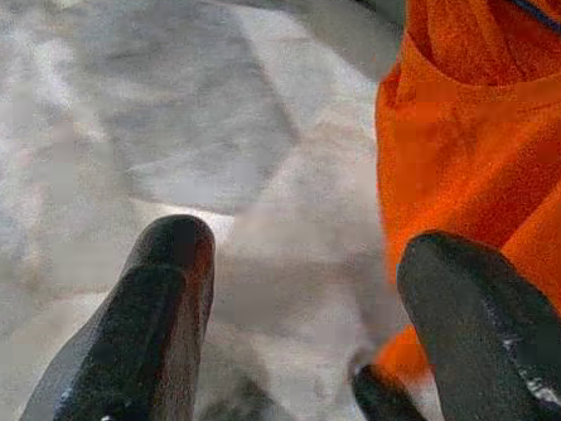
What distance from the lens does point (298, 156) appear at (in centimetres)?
87.1

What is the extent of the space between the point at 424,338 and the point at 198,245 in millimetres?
45

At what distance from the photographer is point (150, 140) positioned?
2.781 feet

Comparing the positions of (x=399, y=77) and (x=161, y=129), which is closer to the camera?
(x=399, y=77)

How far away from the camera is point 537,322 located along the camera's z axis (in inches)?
2.62

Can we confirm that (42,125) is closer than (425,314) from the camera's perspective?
No

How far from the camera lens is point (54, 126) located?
0.839m

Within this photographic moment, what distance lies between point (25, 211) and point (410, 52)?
0.647 meters

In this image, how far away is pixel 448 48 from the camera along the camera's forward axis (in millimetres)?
319

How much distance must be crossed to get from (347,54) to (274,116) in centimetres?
20.8

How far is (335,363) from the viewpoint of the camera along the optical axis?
0.721 meters

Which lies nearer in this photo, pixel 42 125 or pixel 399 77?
pixel 399 77

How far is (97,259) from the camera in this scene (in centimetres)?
74.9

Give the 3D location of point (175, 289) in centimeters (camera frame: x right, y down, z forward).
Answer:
(-1.4, 1.1, 7.1)

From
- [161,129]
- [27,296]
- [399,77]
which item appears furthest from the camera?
[161,129]

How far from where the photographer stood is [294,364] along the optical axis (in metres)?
0.711

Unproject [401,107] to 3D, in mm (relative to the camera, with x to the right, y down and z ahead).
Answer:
(86, -73, 367)

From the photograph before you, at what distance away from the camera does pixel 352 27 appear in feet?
3.320

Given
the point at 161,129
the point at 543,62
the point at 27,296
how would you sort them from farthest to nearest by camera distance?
the point at 161,129
the point at 27,296
the point at 543,62

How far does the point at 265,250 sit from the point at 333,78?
36.7 centimetres

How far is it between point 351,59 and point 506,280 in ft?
3.131

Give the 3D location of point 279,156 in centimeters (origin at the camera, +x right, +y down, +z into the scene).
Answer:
(-0.2, -9.0, 86.6)

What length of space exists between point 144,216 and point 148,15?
1.333ft
